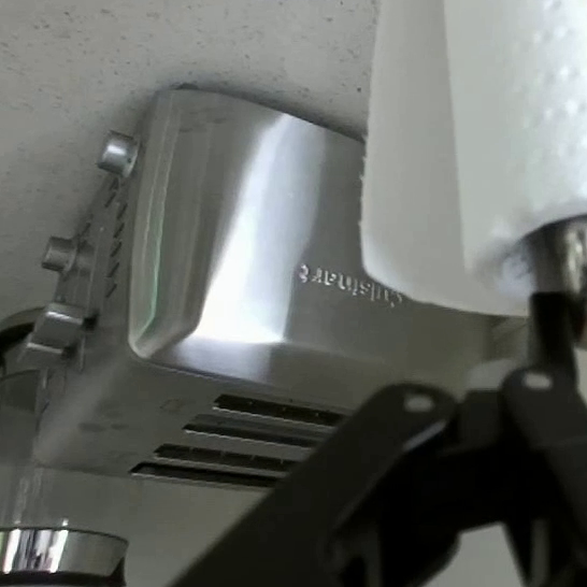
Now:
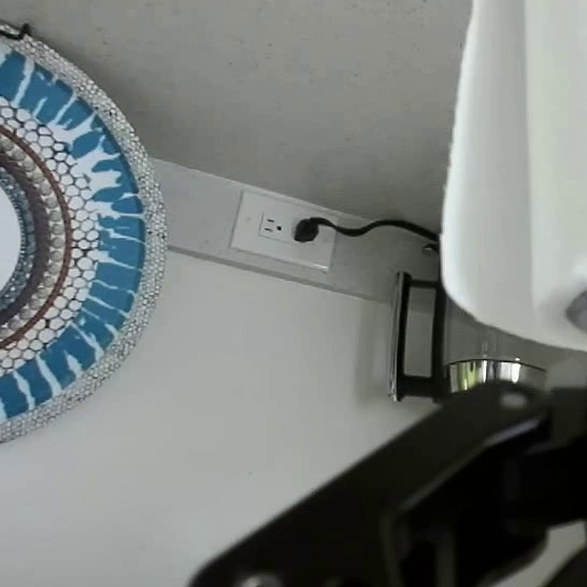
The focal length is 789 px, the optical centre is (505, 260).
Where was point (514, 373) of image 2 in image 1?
[58, 543]
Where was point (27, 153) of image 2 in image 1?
out of view
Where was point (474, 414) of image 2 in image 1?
on the gripper
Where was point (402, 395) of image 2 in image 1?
out of view
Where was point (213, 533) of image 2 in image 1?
out of view
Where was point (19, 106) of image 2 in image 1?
out of view
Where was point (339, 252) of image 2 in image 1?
out of view
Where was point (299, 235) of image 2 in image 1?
out of view
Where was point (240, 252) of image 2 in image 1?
out of view
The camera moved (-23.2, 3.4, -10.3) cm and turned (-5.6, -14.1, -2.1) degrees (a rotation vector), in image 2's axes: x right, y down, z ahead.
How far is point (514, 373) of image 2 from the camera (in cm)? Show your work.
Match in image 1: (58, 543)
Lens distortion: small
With the camera's turn undone = (58, 543) rotated by (5.6, 14.1, 2.1) degrees = (288, 425)
Disparity in x = 288 - 514 = -226 px
Pixels from centre = 288 - 505 = -217 px
Depth = (focal length * move right - pixels from centre * move ahead) / disparity = (789 * (-23.2) - (-217) * (-10.3)) / (-226) = (-18304.8 - 2235.1) / (-226) = -20539.9 / (-226) = 90.9 cm
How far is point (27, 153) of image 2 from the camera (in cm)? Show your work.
Match in image 1: out of view, so can't triangulate
Depth by eye ≈ 76.1 cm
